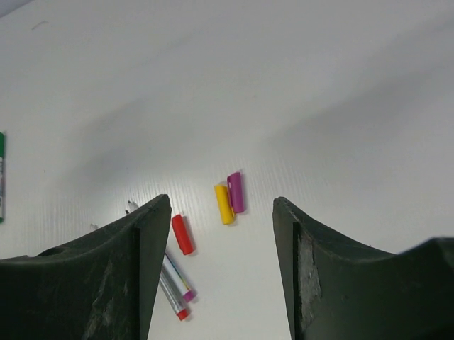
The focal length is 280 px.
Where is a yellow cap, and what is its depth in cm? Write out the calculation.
Location: (221, 190)
Edges: (220, 185), (229, 224)
Apparent span = √((229 - 220)² + (224 - 185)²) = 40 px
Physical span ≈ 4.1 cm
Depth = focal length · physical span / apparent span = 280 · 4.1 / 40 = 28.7 cm
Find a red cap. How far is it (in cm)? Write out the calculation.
Location: (180, 230)
Edges: (174, 216), (189, 253)
Apparent span = √((189 - 174)² + (253 - 216)²) = 40 px
Physical span ≈ 4.2 cm
Depth = focal length · physical span / apparent span = 280 · 4.2 / 40 = 29.4 cm
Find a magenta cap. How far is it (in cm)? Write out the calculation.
Location: (234, 180)
Edges: (233, 173), (239, 213)
Apparent span = √((239 - 233)² + (213 - 173)²) = 40 px
Physical span ≈ 4.1 cm
Depth = focal length · physical span / apparent span = 280 · 4.1 / 40 = 28.7 cm
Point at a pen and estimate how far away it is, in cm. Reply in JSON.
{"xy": [179, 308], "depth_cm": 27.1}
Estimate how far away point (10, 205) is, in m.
0.381
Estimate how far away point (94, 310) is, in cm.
6.6
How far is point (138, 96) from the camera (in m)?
0.366
